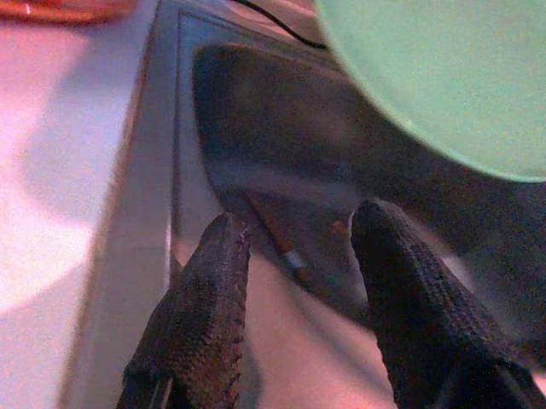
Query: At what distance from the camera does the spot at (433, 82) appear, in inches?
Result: About 7.3 in from the camera.
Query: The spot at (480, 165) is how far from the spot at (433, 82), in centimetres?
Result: Best guess: 5.3 cm.
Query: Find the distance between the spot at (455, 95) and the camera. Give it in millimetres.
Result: Around 188 mm.
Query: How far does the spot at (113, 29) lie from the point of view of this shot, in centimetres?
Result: It's roughly 24.7 cm from the lens.
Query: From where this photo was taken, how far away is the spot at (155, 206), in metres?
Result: Estimated at 0.134 m.
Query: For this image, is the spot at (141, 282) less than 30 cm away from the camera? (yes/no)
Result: Yes.
